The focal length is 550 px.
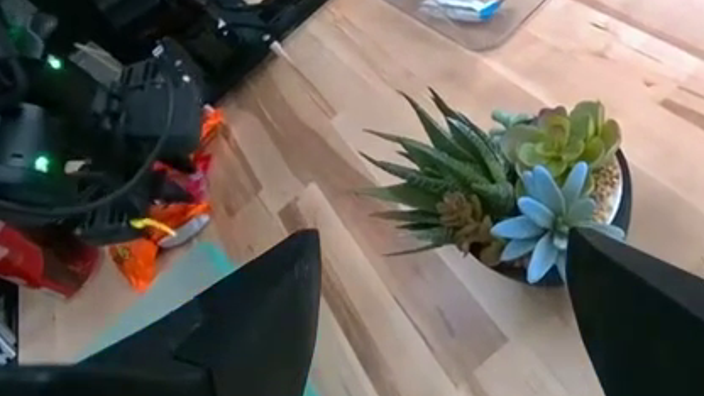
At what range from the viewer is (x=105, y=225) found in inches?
17.86

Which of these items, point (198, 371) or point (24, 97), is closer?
point (198, 371)

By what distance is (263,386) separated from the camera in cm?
7.6

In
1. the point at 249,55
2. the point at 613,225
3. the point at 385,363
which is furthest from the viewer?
the point at 249,55

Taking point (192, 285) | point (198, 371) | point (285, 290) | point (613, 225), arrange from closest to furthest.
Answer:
point (198, 371), point (285, 290), point (613, 225), point (192, 285)

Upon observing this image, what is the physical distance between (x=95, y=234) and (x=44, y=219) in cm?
6.9

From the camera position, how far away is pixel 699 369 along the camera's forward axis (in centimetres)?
6.5

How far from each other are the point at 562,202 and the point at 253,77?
18.40 inches

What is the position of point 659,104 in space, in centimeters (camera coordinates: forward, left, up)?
(34.9, -20.7, 6.3)

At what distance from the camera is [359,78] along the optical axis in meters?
0.535

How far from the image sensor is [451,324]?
359mm

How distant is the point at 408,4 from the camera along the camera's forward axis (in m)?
0.550

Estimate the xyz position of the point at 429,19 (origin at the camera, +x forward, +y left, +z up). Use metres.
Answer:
(0.519, -0.075, 0.174)

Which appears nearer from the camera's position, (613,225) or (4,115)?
(613,225)

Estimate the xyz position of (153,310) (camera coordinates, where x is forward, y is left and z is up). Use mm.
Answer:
(525, 180, -101)

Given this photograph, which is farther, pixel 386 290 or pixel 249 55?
pixel 249 55

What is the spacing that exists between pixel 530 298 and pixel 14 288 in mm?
607

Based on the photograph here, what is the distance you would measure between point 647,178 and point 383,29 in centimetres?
31.4

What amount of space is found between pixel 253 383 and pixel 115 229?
41.9 cm

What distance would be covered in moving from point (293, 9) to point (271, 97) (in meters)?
0.124

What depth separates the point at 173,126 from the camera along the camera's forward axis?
17.62 inches

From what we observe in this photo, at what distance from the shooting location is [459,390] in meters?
0.336

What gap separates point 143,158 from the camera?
1.535 feet
